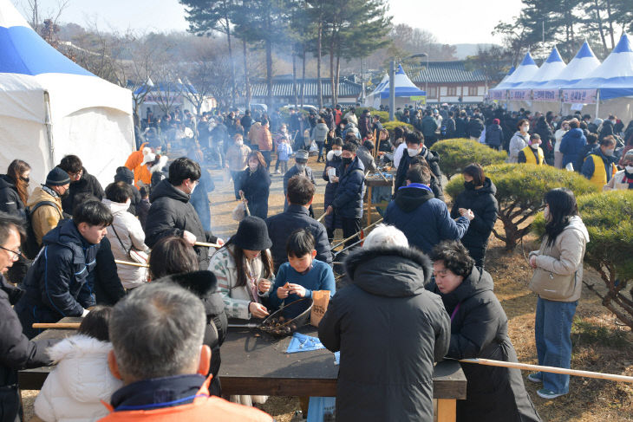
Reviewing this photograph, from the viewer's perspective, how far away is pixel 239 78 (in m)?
39.6

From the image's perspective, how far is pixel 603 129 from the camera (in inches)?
503

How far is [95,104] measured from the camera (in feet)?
31.3

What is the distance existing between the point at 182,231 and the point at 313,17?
31.0 metres

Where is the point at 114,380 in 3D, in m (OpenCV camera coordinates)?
(-0.86, 0.73, 2.10)

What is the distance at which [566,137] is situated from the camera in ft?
37.1

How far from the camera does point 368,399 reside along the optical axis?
217 centimetres

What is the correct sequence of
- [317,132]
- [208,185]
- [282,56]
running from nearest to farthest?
1. [208,185]
2. [317,132]
3. [282,56]

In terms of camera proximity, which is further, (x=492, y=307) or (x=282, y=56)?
(x=282, y=56)

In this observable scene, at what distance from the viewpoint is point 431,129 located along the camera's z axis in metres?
17.9

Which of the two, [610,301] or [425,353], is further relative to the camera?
[610,301]

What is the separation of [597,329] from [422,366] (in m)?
3.76

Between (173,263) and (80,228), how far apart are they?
1054mm

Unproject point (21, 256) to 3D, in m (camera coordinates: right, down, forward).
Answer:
(-3.14, 0.49, 5.23)

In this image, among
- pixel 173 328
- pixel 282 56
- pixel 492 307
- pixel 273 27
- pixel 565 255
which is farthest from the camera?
pixel 282 56

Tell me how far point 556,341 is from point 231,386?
279cm

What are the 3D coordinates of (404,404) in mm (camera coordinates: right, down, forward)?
(383, 841, 2137)

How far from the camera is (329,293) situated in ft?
10.1

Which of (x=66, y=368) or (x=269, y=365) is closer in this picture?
(x=66, y=368)

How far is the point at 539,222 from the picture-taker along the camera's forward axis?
16.3 ft

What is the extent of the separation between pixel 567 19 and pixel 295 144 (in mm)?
31975

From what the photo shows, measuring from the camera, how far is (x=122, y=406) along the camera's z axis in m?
1.30

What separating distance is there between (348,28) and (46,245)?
113ft
